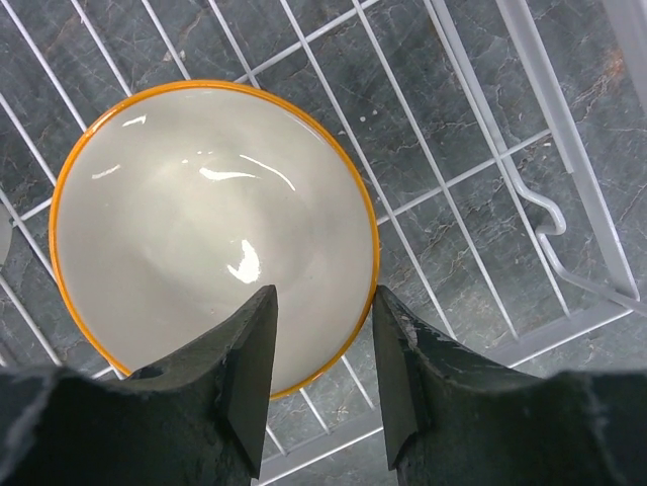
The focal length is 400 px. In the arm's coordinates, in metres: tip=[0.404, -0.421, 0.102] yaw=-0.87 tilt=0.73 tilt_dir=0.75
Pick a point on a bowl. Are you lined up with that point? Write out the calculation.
Bowl: pixel (205, 192)
Where the gripper would land if lowered vertically: (325, 283)
Error right in the image ≈ -0.051 m
Error up in the image ≈ 0.037 m
Image right, in the arm's axes = (cos(yaw), sin(yaw)) = (cos(-0.87), sin(-0.87)) = (0.645, -0.764)
Image up, in the arm's axes = (-sin(yaw), cos(yaw)) = (0.764, 0.645)
Move = error right × image right + error up × image up = -0.051 × (0.645, -0.764) + 0.037 × (0.764, 0.645) = (-0.005, 0.063) m
Goal = tip + move = (0.404, -0.421) + (-0.005, 0.063) = (0.399, -0.358) m
Distance to move = √((-0.005)² + 0.063²) = 0.063 m
Lined up (within 0.02 m)? 0.063 ≥ 0.02, so no
